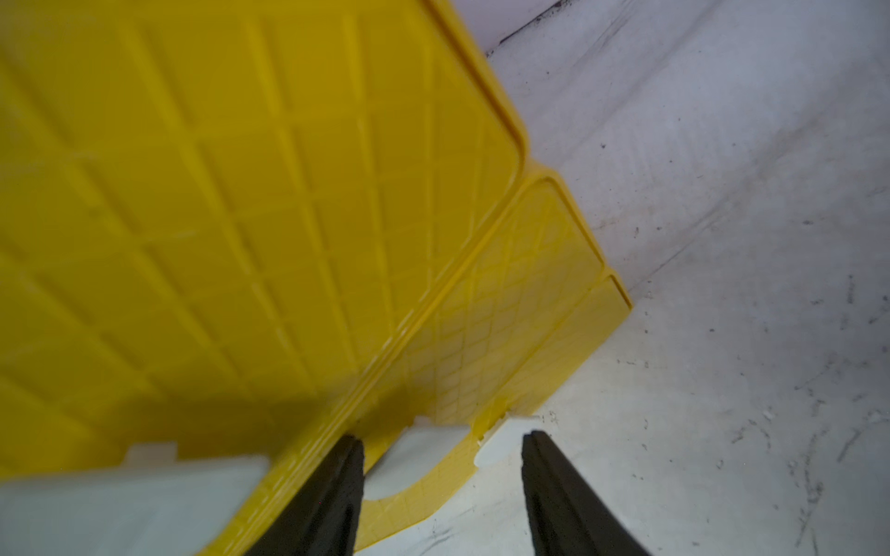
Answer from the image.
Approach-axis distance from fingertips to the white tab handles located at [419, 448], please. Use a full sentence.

In the gripper's forward direction, the gap from the tips to the white tab handles located at [419, 448] measures 7 millimetres.

